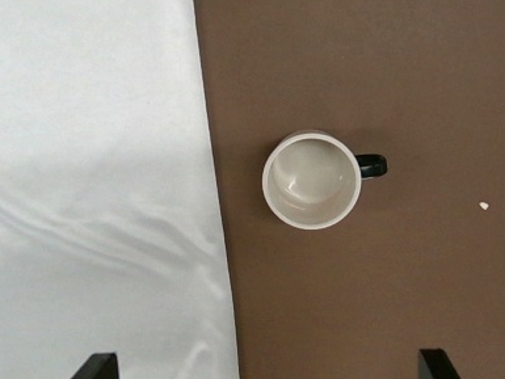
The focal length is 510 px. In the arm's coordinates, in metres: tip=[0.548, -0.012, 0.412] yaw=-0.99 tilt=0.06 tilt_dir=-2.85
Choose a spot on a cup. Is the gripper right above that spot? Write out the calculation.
Cup: at (314, 175)
Spot straight below the gripper: (296, 165)
Offset right in the image ≈ 0.020 m
Offset up in the image ≈ -0.012 m
Image right, in the arm's axes = (cos(yaw), sin(yaw)) = (cos(-0.99), sin(-0.99)) = (0.549, -0.836)
Image up, in the arm's axes = (-sin(yaw), cos(yaw)) = (0.836, 0.549)
Move = offset right × image right + offset up × image up = 0.020 × (0.549, -0.836) + (-0.012) × (0.836, 0.549) = (0.001, -0.023) m
Target = tip + move = (0.548, -0.012) + (0.001, -0.023) = (0.549, -0.035) m
Length of the move = √(0.001² + (-0.023)²) = 0.023 m
Lined up (within 0.02 m)? 0.023 ≥ 0.02, so no
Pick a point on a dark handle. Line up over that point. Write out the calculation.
Dark handle: at (371, 164)
Spot straight below the gripper: (296, 165)
Offset right in the image ≈ 0.079 m
Offset up in the image ≈ 0.006 m
Image right, in the arm's axes = (cos(yaw), sin(yaw)) = (cos(-0.99), sin(-0.99)) = (0.549, -0.836)
Image up, in the arm's axes = (-sin(yaw), cos(yaw)) = (0.836, 0.549)
Move = offset right × image right + offset up × image up = 0.079 × (0.549, -0.836) + 0.006 × (0.836, 0.549) = (0.048, -0.063) m
Target = tip + move = (0.548, -0.012) + (0.048, -0.063) = (0.596, -0.075) m
Length of the move = √(0.048² + (-0.063)²) = 0.079 m
Lined up before the move (within 0.02 m)? 0.079 ≥ 0.02, so no
